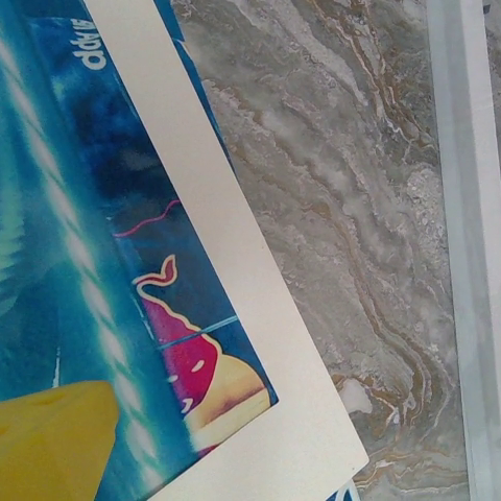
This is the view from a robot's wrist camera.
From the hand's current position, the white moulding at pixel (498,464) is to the right.
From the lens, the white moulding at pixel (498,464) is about 21.1 cm away.
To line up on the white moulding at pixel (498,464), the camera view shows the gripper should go down.
